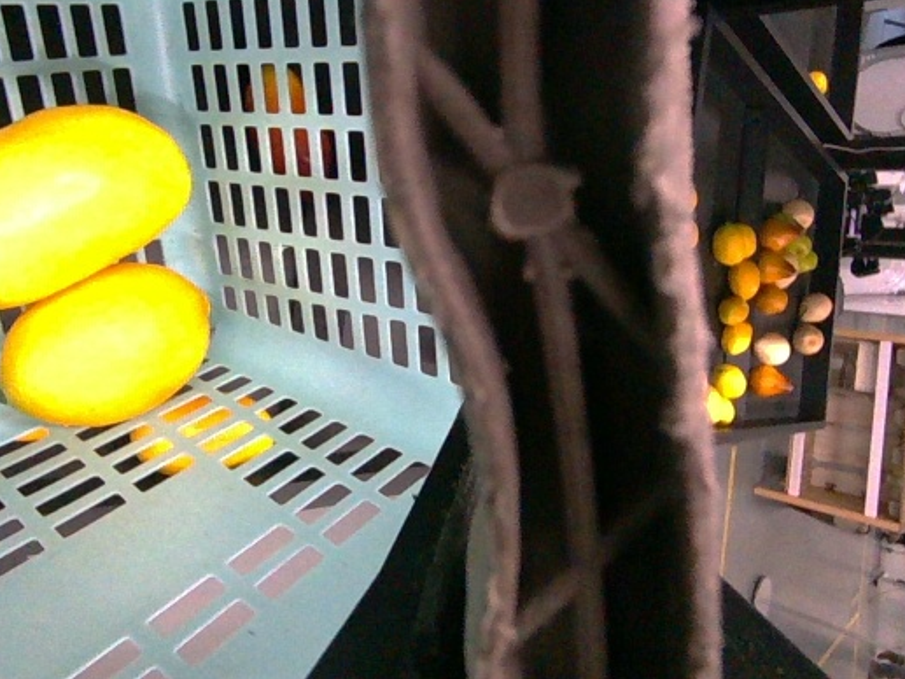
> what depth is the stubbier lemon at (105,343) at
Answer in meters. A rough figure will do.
Approx. 0.27 m.
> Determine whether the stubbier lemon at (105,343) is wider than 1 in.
Yes.
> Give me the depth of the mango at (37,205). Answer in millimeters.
Approx. 237 mm.
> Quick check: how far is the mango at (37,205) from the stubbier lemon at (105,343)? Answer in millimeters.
Approx. 62 mm.
